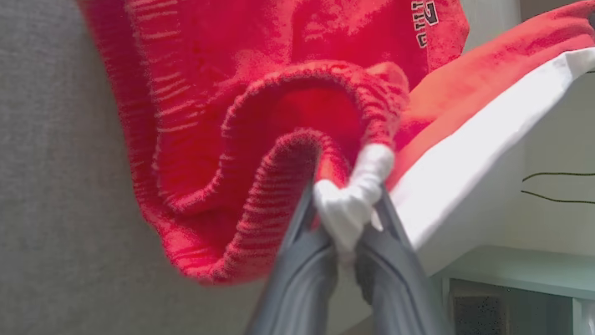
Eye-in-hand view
Please compare the spot at column 37, row 64 and the pale cabinet near column 561, row 291 and say which is nearer to the camera.
A. the spot at column 37, row 64
B. the pale cabinet near column 561, row 291
Answer: A
Please report the distance between the lens and the spot at column 51, row 257.
A. 25 cm
B. 48 cm
C. 14 cm
Answer: C
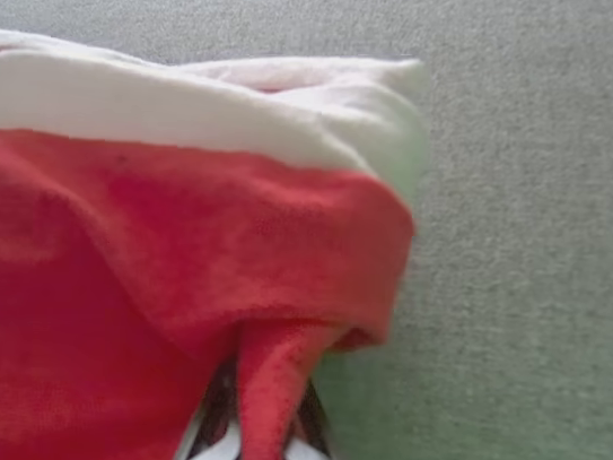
Please compare the spot at column 127, row 390 and the spot at column 490, row 260 and say which is nearer to the camera.
A. the spot at column 490, row 260
B. the spot at column 127, row 390
Answer: B
Please report the distance between the lens and the spot at column 427, row 363.
A. 5 cm
B. 11 cm
Answer: B
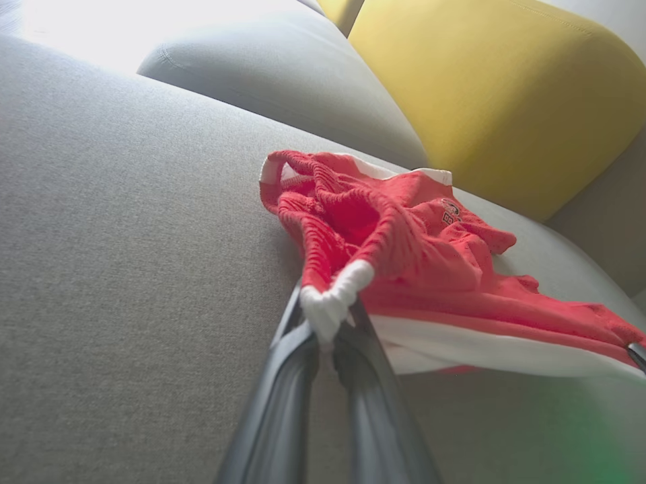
Please compare the spot at column 282, row 73 and the spot at column 268, row 260 and say which is nearer to the camera.
A. the spot at column 268, row 260
B. the spot at column 282, row 73
Answer: A
Please report the distance between the lens and the yellow cushion near column 498, row 87.
A. 107 cm
B. 60 cm
Answer: B
